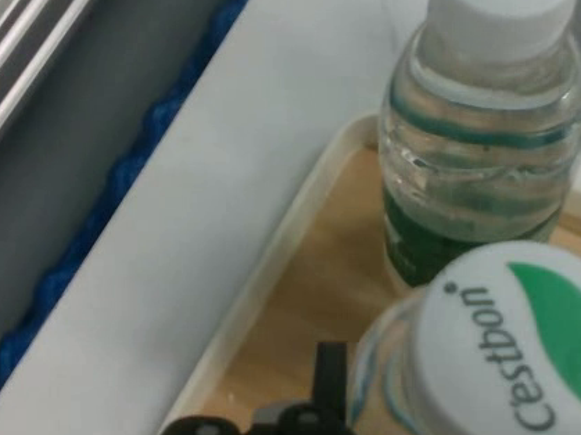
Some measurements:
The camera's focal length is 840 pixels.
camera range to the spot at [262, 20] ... 40.9 centimeters
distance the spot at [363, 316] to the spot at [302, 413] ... 21.2 centimeters
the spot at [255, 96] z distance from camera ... 39.3 centimeters
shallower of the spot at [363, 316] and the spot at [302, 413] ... the spot at [302, 413]
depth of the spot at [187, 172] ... 38.2 centimeters
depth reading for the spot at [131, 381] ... 34.9 centimeters
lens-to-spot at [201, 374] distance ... 33.7 centimeters
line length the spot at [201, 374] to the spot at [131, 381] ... 3.3 centimeters
